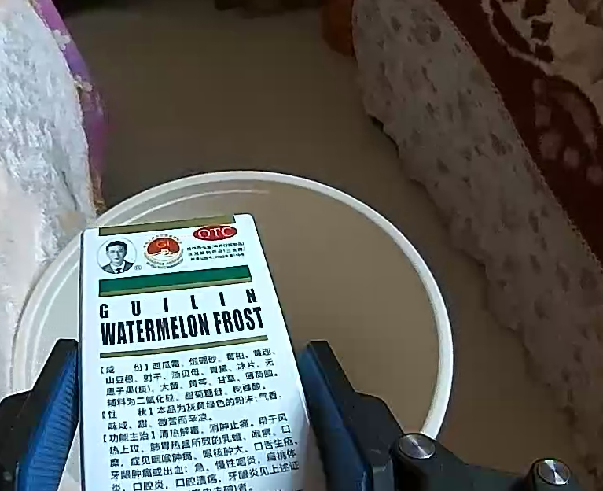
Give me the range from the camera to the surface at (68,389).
93 mm
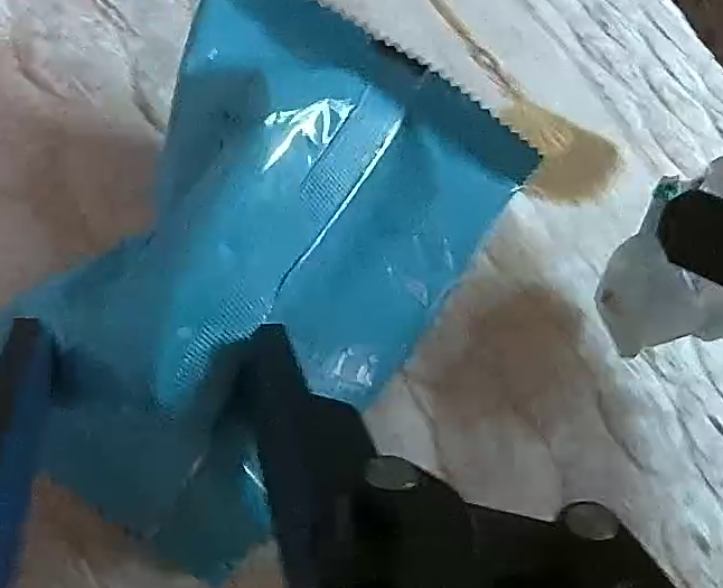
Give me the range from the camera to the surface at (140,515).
114 mm
